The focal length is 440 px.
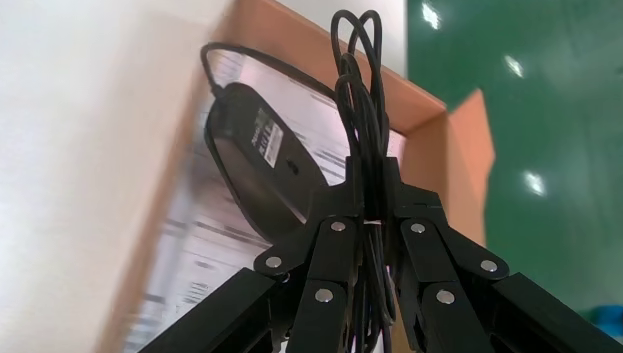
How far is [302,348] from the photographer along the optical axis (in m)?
0.077

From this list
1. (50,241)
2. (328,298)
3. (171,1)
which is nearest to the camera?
(328,298)

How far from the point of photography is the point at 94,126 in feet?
0.766

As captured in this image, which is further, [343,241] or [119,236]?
[119,236]

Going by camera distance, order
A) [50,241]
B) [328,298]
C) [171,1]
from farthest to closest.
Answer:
[171,1]
[50,241]
[328,298]

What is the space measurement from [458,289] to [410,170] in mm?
242

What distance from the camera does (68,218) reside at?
0.710ft

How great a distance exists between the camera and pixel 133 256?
0.225 meters

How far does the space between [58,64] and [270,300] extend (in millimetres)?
203

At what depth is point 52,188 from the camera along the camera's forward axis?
8.55 inches

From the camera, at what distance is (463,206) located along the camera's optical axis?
0.311 m

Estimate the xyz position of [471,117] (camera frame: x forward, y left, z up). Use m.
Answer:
(0.355, -0.134, 0.049)

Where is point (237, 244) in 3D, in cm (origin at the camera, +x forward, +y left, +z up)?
(25.3, 4.1, -3.8)

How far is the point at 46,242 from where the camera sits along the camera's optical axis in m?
0.210

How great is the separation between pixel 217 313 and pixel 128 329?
0.500 ft

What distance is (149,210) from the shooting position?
9.24 inches

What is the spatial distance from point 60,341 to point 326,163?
0.169 metres

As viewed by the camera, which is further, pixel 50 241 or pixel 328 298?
pixel 50 241

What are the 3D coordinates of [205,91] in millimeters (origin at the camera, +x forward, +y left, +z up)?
(268, 63, 51)

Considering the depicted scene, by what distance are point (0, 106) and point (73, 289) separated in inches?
3.68

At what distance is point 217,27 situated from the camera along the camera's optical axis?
28.4 centimetres

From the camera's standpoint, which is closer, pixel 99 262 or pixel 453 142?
pixel 99 262

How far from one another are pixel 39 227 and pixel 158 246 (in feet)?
0.173
